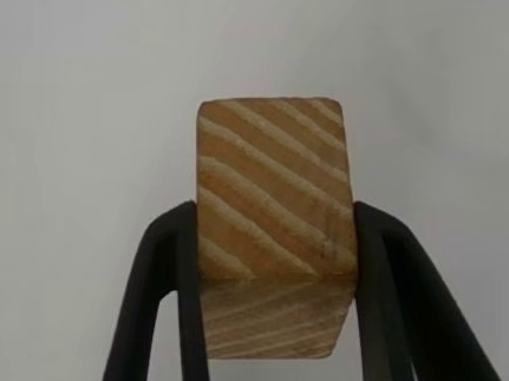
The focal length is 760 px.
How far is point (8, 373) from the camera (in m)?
0.29
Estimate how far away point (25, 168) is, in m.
0.28
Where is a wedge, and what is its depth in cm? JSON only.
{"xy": [273, 182], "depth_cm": 12.1}
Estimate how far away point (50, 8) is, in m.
0.27
